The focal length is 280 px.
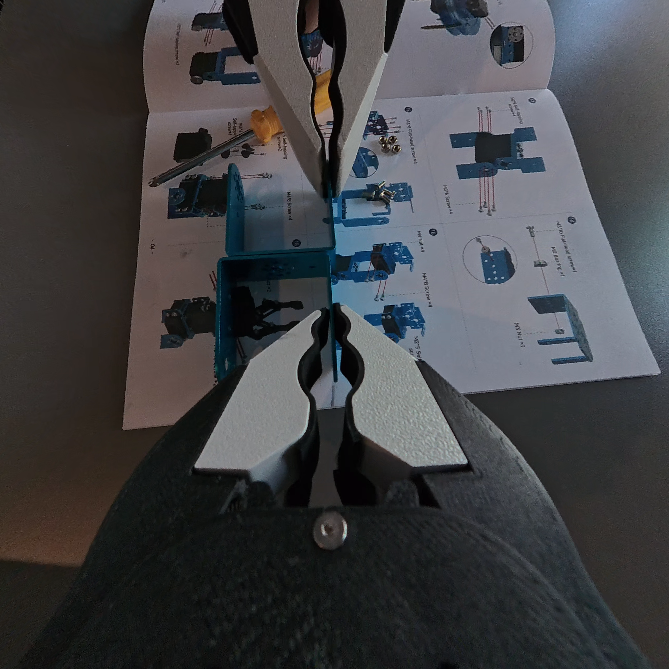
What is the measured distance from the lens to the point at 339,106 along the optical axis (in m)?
0.14

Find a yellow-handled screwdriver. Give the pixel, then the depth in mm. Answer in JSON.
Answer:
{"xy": [266, 124], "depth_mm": 178}

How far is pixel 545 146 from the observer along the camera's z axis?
19.1cm

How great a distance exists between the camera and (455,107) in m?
0.20

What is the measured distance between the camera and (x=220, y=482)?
6.2 centimetres

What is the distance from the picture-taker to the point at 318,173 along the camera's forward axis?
0.490ft

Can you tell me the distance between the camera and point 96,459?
14.0 centimetres

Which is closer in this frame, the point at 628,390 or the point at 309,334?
the point at 309,334

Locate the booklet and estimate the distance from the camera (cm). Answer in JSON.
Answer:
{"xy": [452, 325], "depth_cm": 16.0}

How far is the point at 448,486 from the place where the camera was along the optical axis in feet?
0.20

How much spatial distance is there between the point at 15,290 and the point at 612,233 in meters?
0.36

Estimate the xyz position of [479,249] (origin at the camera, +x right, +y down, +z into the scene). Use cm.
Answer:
(8.9, -5.2, 17.2)

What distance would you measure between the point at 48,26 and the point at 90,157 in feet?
0.45

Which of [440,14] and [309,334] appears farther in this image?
[440,14]

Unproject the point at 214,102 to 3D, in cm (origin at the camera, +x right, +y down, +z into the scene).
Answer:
(-8.3, -16.1, 19.5)

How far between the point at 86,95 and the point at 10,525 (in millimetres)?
269

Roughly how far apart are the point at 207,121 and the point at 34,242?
13.3cm

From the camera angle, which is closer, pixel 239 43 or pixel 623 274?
pixel 239 43

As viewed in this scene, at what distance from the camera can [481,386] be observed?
151 mm
